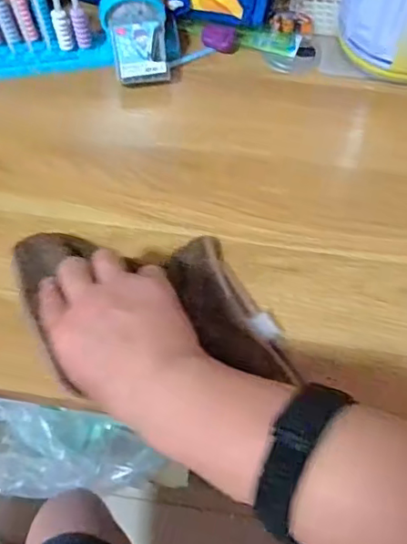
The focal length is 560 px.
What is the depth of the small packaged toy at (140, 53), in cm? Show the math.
Endpoints: (136, 23), (144, 84)
True size ≈ 5.8 cm
Apparent size = √((144 - 136)² + (84 - 23)²) = 62 px
Distance from the camera = focal length × true size / apparent size = 560 × 5.8 / 62 = 52.4 cm
